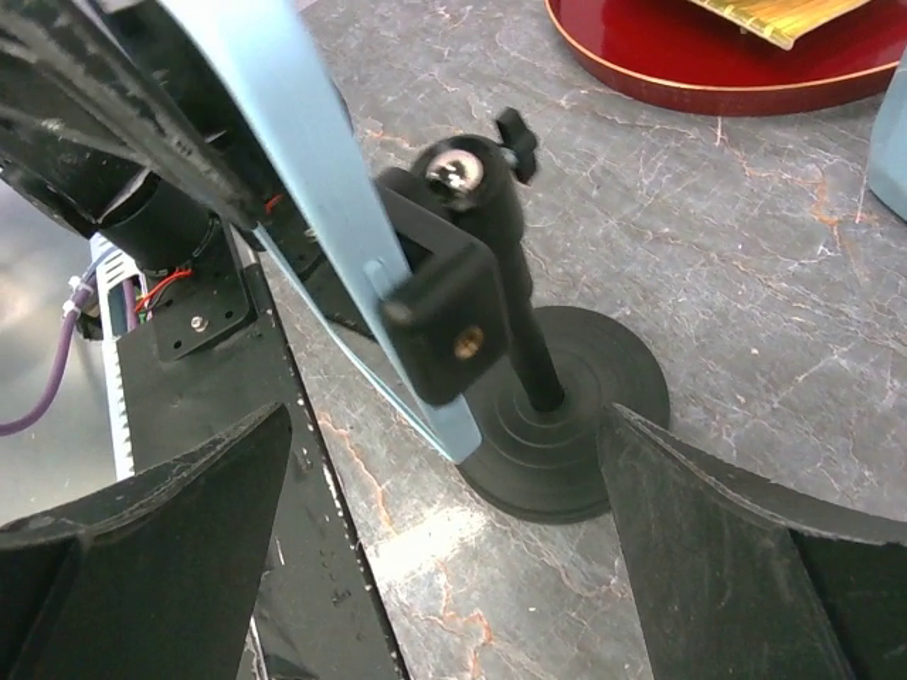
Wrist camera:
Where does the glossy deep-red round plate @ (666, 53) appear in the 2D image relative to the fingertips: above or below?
In the 2D image, the glossy deep-red round plate @ (666, 53) is above the fingertips.

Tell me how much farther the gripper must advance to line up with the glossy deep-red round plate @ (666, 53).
About 0.307 metres.

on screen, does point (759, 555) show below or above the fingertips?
Point (759, 555) appears below the fingertips in the image.

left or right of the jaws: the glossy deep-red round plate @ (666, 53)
The glossy deep-red round plate @ (666, 53)? right.

